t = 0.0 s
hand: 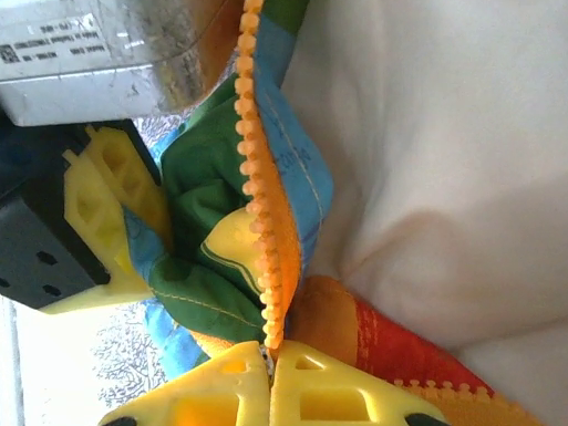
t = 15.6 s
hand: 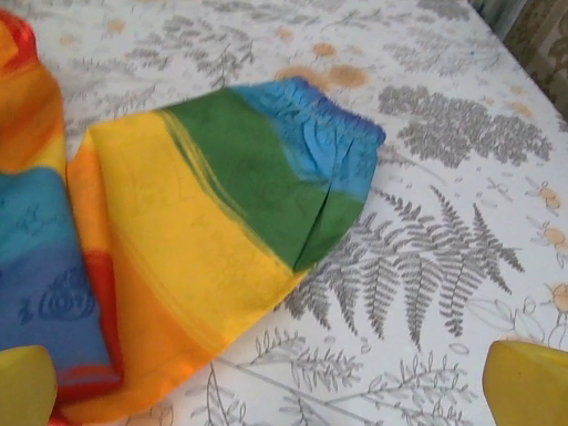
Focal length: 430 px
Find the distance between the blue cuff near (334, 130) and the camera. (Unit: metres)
Its depth is about 0.273m.
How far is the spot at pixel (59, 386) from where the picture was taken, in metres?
Somewhere near 0.147m.
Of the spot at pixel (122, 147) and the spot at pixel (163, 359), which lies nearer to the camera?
The spot at pixel (163, 359) is in front.
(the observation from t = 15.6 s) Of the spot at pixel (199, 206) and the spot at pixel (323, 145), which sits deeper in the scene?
The spot at pixel (323, 145) lies farther out.
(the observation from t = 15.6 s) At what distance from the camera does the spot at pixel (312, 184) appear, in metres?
Around 0.253m.
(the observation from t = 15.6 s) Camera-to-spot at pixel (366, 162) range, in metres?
Roughly 0.252m.
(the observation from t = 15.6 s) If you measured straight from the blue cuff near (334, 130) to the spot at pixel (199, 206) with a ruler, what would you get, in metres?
That's roughly 0.100m.
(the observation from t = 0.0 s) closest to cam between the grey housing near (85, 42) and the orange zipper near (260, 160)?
The grey housing is closer.
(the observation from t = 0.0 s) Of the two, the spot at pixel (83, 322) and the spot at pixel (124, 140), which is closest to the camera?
The spot at pixel (124, 140) is closest.
